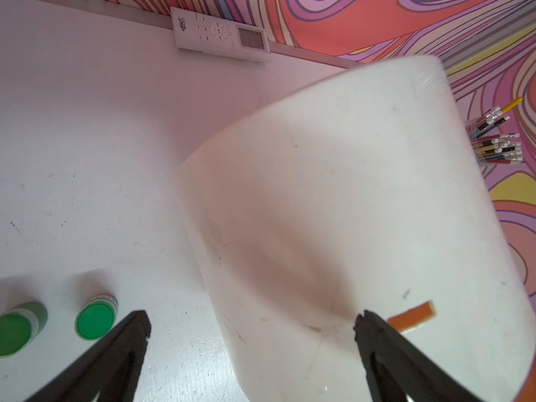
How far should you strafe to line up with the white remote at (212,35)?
left by 5.6 cm
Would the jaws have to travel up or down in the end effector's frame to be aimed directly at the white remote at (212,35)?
up
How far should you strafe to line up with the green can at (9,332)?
left by 20.5 cm
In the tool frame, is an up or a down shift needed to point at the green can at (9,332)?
down
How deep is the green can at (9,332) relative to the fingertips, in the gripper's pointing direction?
around 5.9 cm
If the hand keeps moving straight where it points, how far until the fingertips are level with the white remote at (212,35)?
around 33.2 cm
